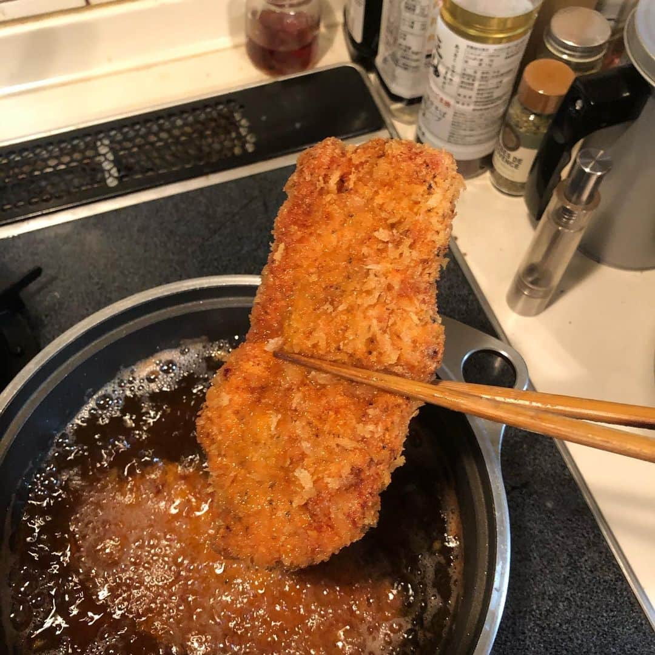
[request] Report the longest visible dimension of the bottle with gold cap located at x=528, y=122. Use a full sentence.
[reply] The maximum extent of the bottle with gold cap located at x=528, y=122 is roughly 3.9 inches.
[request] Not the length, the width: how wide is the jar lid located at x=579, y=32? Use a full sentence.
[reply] From the image, the width of the jar lid located at x=579, y=32 is estimated at 1.6 inches.
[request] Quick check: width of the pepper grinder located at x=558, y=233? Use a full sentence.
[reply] The physical width of the pepper grinder located at x=558, y=233 comes out to 1.1 inches.
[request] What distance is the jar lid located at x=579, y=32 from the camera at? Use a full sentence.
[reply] The jar lid located at x=579, y=32 has a depth from the camera of 24.4 inches.
